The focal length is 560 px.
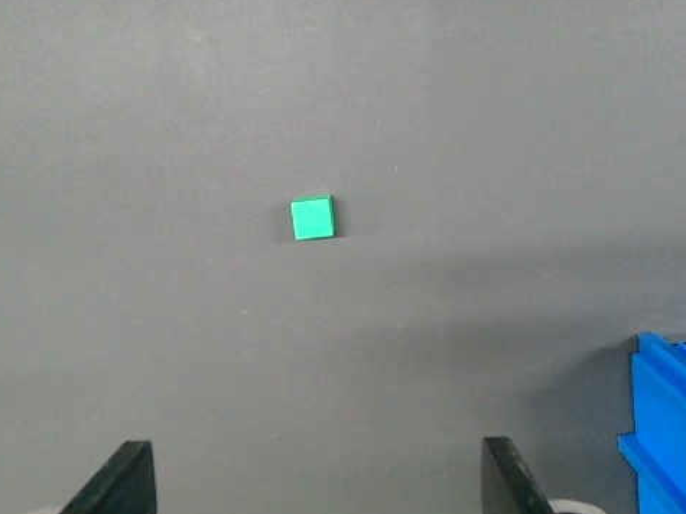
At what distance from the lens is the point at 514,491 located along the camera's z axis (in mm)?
119

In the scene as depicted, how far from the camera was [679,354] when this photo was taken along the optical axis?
1.679 feet

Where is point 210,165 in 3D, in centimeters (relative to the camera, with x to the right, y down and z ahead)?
(-12.8, -8.9, 54.5)

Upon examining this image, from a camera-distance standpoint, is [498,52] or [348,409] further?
[348,409]

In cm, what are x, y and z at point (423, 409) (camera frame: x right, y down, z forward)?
(8.7, 16.4, 59.7)

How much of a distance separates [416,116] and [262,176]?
6.24 inches

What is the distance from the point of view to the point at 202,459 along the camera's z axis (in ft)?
2.039

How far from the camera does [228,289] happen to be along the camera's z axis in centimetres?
57.4

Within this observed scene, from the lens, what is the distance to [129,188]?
55.3 cm

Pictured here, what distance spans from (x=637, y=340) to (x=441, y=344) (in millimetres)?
202

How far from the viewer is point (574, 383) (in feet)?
1.908

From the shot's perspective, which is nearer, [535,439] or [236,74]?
[236,74]

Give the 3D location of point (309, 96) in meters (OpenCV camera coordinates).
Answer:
(-0.031, -0.150, 0.526)

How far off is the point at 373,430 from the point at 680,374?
304 mm

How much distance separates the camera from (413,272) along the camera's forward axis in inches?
22.14

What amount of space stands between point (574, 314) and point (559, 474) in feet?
0.615

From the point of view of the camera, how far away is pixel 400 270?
562 mm

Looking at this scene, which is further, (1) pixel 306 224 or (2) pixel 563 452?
(2) pixel 563 452

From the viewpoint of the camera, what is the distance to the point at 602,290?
55.7 cm

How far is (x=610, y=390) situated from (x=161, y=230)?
0.494 meters

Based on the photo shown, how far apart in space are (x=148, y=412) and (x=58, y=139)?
11.69 inches
